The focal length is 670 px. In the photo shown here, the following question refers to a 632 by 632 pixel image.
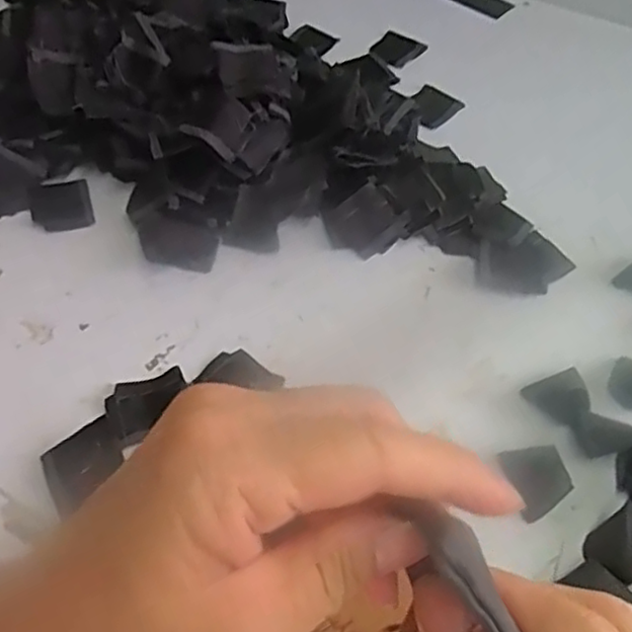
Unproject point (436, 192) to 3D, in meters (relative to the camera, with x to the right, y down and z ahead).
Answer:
(0.097, -0.099, 0.541)

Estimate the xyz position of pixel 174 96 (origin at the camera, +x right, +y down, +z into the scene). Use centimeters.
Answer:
(-11.8, -18.4, 56.3)

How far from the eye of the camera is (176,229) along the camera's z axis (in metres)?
0.529

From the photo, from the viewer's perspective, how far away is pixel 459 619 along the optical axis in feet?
0.524

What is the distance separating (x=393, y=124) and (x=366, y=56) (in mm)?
150

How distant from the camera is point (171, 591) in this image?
0.137 metres

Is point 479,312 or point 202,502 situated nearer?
point 202,502

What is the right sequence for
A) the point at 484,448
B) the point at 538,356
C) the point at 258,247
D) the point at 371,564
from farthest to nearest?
1. the point at 258,247
2. the point at 538,356
3. the point at 484,448
4. the point at 371,564

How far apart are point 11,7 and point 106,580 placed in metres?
0.759

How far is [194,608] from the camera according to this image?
0.449 feet

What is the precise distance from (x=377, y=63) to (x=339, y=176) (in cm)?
22.7

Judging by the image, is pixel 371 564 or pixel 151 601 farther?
pixel 371 564

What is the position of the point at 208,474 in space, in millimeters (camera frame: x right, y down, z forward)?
(-22, 32, 135)

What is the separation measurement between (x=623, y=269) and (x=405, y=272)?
0.172 meters

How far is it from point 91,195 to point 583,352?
0.408 m

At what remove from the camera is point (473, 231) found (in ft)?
1.770

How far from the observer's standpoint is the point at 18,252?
52.2cm

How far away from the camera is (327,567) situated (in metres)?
0.154

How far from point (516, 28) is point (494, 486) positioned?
74.4cm

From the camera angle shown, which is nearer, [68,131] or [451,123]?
[68,131]

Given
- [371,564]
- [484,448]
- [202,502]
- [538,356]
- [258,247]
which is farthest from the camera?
[258,247]

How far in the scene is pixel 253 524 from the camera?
0.461ft

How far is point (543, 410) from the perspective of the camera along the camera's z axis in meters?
0.453
